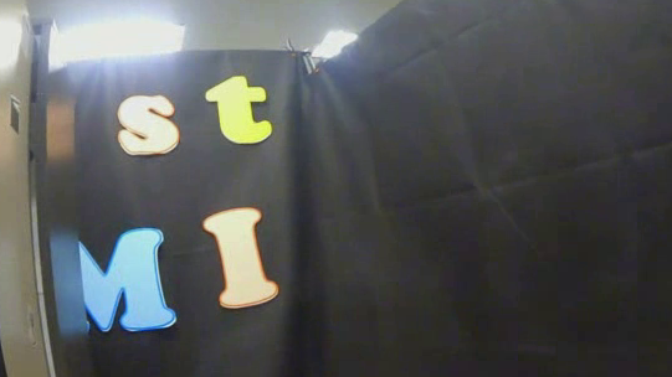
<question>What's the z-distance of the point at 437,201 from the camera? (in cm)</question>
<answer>It's roughly 86.6 cm from the lens.</answer>
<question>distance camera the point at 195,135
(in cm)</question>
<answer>107.4 cm or so.</answer>
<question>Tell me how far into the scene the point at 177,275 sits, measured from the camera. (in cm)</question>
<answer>90.5 cm.</answer>
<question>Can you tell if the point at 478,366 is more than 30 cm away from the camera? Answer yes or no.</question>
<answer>Yes</answer>
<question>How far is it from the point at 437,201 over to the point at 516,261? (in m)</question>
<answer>~0.240 m</answer>
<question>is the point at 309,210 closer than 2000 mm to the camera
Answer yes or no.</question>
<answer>Yes</answer>
